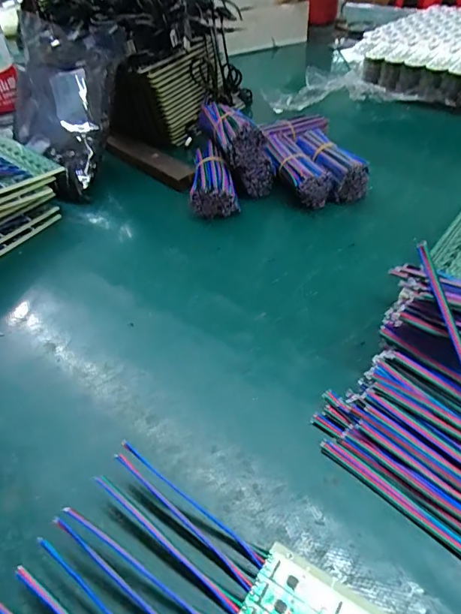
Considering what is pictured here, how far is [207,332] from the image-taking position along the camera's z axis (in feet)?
1.111

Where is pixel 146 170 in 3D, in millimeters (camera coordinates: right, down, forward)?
(-101, -164, 519)

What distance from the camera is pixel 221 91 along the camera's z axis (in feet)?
1.902

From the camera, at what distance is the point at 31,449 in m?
0.275

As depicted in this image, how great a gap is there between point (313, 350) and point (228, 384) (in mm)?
67

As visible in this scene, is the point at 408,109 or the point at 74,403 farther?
the point at 408,109

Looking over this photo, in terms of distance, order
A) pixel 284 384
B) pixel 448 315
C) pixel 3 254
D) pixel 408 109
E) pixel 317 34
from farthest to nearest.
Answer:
pixel 317 34 → pixel 408 109 → pixel 3 254 → pixel 284 384 → pixel 448 315

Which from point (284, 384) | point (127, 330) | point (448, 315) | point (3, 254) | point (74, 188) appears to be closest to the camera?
point (448, 315)

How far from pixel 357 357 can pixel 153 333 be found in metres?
0.155

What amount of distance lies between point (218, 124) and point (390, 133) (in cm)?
29.6

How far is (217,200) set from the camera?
0.431m

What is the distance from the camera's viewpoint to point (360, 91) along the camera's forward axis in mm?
637

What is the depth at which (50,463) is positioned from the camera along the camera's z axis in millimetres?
268

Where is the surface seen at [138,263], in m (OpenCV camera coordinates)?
(-0.087, -0.041, 0.406)

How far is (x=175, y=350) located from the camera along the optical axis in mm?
327

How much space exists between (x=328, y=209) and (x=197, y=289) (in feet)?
0.557

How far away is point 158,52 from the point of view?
49.7cm

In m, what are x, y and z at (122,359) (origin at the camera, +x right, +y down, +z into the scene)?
(-0.081, 0.039, 0.323)

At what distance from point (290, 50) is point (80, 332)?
0.782 m

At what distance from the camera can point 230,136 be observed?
428 mm

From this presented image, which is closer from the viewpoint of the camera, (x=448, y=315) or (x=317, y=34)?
(x=448, y=315)

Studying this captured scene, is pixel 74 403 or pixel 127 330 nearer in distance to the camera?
pixel 74 403

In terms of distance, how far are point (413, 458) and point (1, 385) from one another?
0.278 meters
